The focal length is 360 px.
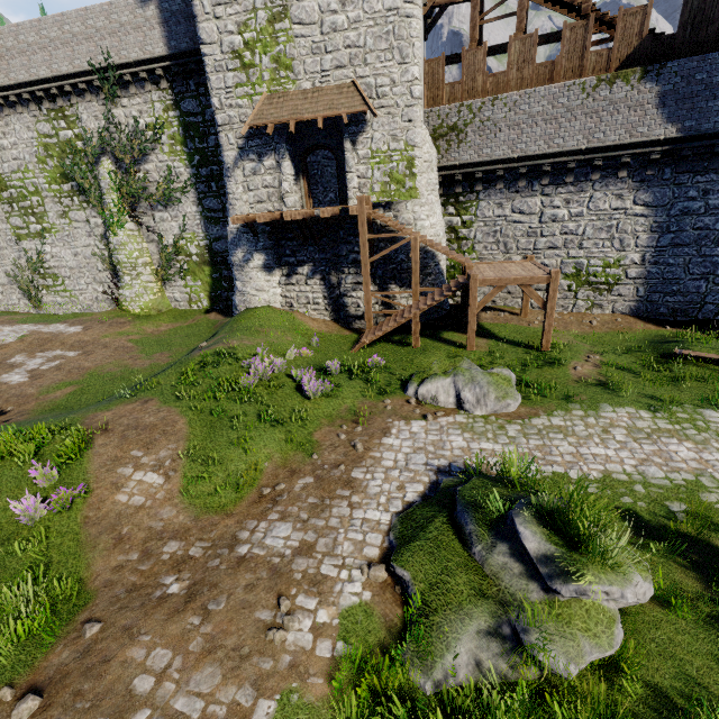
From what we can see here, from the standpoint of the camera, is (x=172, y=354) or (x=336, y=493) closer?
(x=336, y=493)

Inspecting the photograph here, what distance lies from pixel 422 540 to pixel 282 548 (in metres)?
2.80

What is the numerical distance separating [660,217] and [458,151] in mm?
9379

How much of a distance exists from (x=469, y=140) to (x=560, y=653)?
19215mm

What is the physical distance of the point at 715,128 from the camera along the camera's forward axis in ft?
45.0

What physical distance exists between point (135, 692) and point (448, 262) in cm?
2009

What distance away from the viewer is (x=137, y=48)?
18.9 meters

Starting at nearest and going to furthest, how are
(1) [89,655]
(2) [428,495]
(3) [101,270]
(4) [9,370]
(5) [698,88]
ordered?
1. (1) [89,655]
2. (2) [428,495]
3. (5) [698,88]
4. (4) [9,370]
5. (3) [101,270]

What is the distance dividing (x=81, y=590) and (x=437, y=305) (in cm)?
1672

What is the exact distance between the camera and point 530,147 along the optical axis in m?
16.3

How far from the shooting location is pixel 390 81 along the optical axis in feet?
50.7

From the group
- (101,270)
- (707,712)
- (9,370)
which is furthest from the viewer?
(101,270)

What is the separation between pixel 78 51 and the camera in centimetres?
1950

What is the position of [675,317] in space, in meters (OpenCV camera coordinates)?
(14.80, -1.97, 16.83)

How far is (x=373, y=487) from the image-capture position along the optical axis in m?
8.86

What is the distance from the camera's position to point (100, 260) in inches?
981

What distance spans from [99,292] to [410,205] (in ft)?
75.9

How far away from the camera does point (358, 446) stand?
33.6 feet

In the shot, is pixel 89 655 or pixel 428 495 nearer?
pixel 89 655

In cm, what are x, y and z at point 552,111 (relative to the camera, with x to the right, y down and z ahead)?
(833, -1071, 1555)

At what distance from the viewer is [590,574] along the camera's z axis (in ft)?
17.1

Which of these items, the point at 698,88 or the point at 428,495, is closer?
the point at 428,495

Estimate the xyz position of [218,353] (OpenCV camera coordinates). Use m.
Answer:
(-5.63, -0.25, 14.36)
